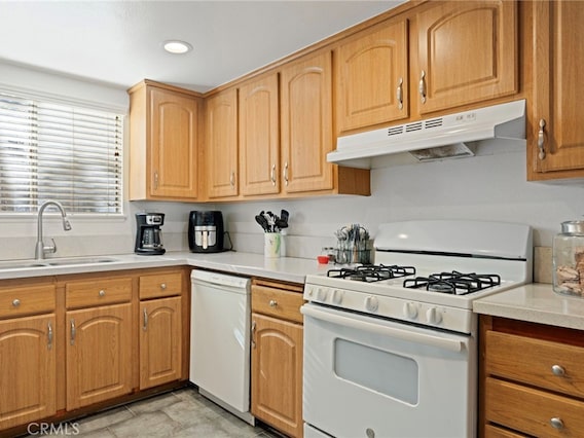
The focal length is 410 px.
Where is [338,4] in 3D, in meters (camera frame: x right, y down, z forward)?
(0.22, -1.00, 1.94)

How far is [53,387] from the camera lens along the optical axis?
2199 millimetres

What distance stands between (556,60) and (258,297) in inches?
65.0

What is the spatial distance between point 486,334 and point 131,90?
283 cm

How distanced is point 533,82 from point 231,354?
1.95 metres

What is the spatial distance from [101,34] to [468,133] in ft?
6.17

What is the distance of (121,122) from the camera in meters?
3.13

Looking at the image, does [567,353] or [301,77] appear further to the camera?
[301,77]

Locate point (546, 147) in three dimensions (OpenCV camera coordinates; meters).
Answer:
(0.93, -0.26, 1.54)

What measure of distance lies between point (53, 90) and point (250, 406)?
2.40 meters

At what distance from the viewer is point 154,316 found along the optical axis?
2.60 m

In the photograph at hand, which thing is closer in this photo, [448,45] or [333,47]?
[448,45]

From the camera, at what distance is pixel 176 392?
2734mm

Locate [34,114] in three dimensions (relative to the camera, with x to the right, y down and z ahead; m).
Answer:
(-1.73, -0.70, 2.73)

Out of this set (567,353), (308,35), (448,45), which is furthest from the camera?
(308,35)

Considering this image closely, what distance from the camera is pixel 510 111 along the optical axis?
160cm

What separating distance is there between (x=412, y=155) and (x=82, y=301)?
1.96 metres

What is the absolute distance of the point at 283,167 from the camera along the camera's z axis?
2576 millimetres

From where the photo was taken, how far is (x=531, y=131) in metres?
1.59

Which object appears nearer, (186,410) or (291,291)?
(291,291)

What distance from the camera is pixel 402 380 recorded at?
157cm

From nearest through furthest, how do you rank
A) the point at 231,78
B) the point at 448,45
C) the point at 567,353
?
the point at 567,353
the point at 448,45
the point at 231,78

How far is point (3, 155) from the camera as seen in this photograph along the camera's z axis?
2602 mm
